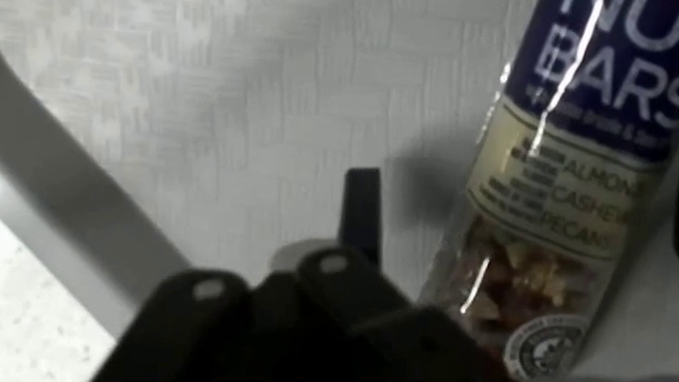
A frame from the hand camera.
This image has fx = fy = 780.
Input: the depth at point x=254, y=83 (centimetres)? Leave out the unit.
Output: 18.1
Input: Tell me the distance from the viewpoint to point x=608, y=373. Report lengths in centimetres. Leave out the unit.
Output: 18.3
Input: Of the two, point x=435, y=157 and point x=544, y=170, which is closest to the camera?
Output: point x=544, y=170
Input: Estimate the true distance between point x=268, y=49 and point x=608, y=373. Report lengths in centimetres. Leave out the unit.
Output: 10.9
